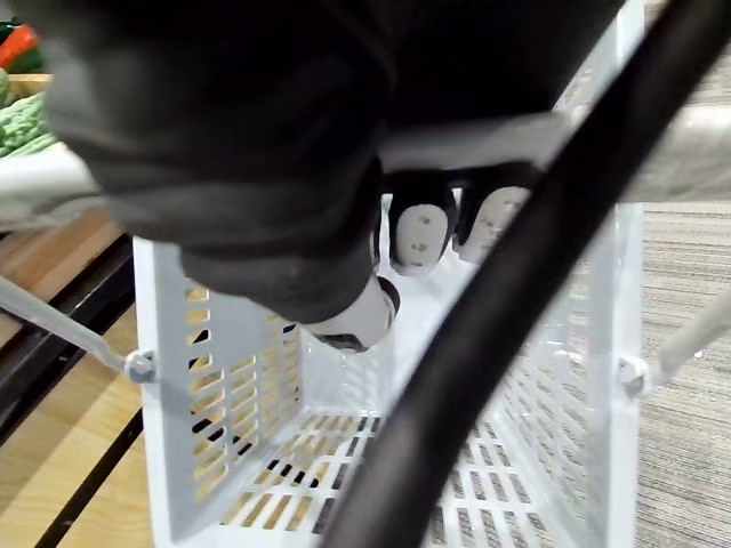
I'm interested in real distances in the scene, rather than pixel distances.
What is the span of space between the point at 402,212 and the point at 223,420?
0.236m

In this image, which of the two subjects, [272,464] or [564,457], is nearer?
[564,457]

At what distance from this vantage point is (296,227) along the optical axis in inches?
2.39

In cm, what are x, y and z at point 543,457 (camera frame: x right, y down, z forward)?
(13.1, 11.9, 24.1)

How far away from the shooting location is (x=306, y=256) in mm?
68

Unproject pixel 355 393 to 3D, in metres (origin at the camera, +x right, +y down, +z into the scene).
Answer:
(-0.001, 0.126, 0.408)

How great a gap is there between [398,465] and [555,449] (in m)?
0.231

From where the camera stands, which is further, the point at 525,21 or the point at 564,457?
the point at 564,457

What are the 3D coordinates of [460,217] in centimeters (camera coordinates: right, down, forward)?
(3.2, -2.2, 10.6)

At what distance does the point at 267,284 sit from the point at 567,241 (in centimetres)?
5.3

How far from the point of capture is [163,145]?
0.155ft

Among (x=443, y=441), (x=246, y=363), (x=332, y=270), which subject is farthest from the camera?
(x=246, y=363)

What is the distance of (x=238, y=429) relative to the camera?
0.916 ft

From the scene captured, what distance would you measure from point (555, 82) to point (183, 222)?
0.267ft

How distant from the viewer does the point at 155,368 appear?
0.208m

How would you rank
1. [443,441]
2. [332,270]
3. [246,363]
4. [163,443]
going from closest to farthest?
[443,441], [332,270], [163,443], [246,363]

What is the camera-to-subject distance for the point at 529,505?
0.234 metres

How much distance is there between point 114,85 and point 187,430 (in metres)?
0.238

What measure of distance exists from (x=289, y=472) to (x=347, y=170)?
30.2 cm

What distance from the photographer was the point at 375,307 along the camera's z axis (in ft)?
0.324

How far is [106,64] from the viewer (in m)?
0.041

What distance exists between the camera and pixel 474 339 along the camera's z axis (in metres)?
0.050
